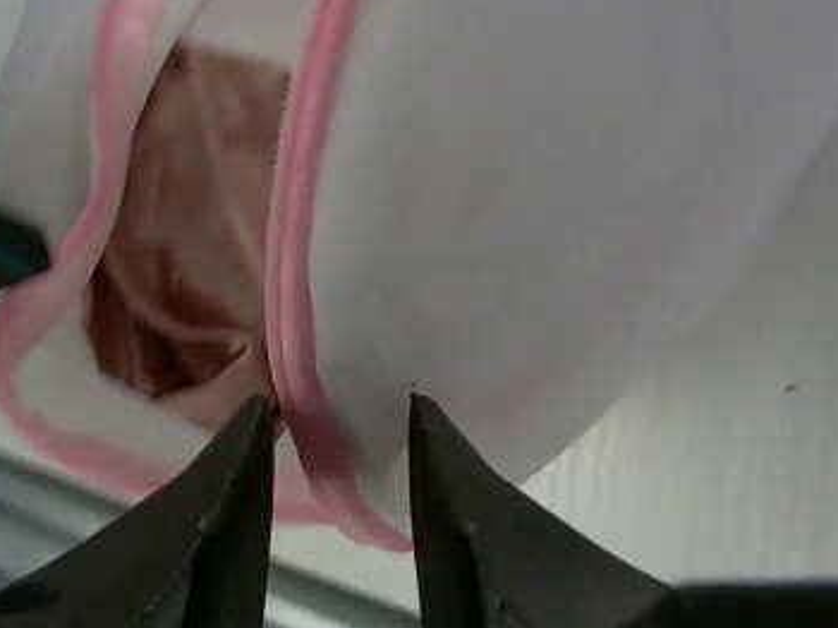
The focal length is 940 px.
need to line the fingers up with the laundry bag at (446, 97), which way, left or right? right
Estimate how much forward motion is left before the fingertips draw level with the laundry bag at (446, 97). 3.3 centimetres
